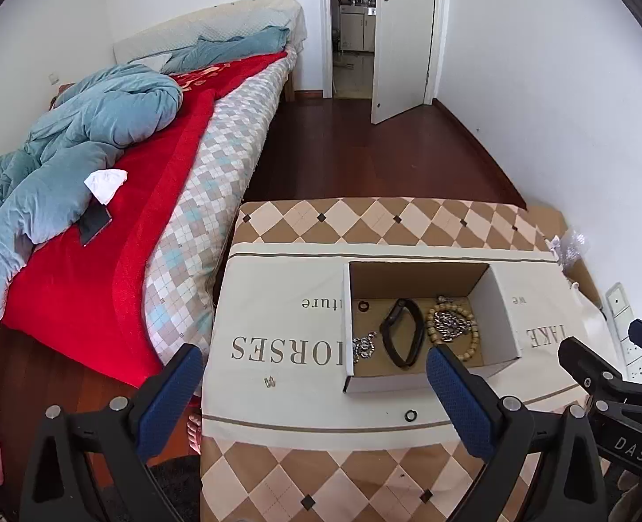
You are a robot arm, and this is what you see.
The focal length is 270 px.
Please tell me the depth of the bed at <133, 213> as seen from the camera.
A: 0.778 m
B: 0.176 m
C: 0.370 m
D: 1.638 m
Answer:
C
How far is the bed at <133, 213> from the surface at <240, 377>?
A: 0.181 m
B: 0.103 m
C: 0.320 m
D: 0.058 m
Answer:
C
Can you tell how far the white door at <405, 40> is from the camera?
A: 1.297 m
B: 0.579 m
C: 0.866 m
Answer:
A
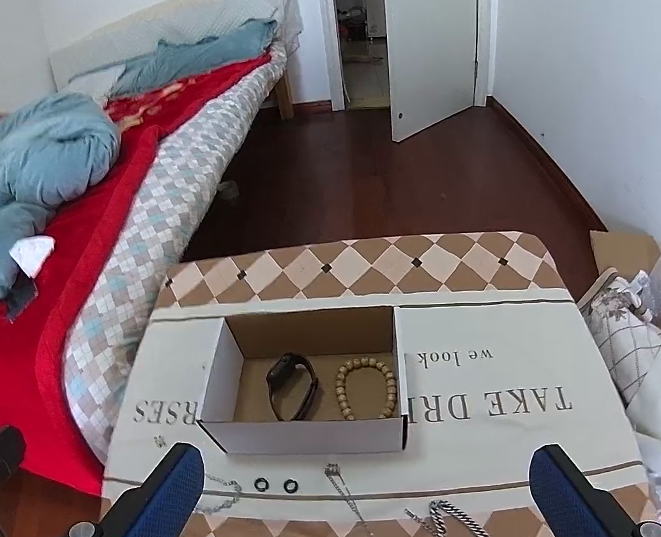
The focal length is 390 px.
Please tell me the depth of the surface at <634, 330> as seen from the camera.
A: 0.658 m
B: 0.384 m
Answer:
A
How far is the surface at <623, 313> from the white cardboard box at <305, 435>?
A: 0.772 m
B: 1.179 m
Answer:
A
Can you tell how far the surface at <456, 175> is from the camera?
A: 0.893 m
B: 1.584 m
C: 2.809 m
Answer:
B
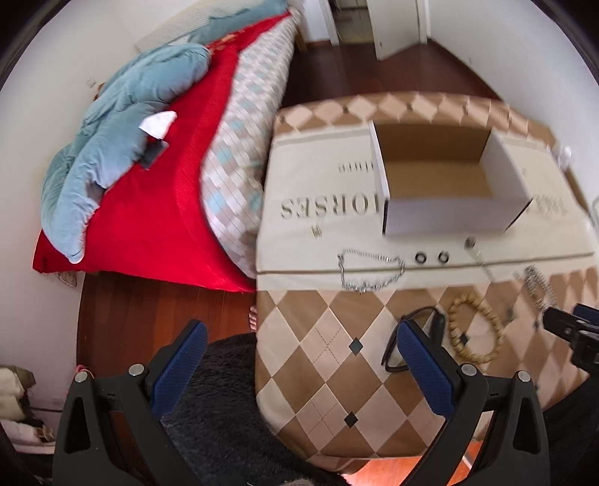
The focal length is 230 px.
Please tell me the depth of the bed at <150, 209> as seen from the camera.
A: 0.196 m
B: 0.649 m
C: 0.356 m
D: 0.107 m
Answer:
C
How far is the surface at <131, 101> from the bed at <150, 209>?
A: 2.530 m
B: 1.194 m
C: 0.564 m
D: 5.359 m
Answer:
C
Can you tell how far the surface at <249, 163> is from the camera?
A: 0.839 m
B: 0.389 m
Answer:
B
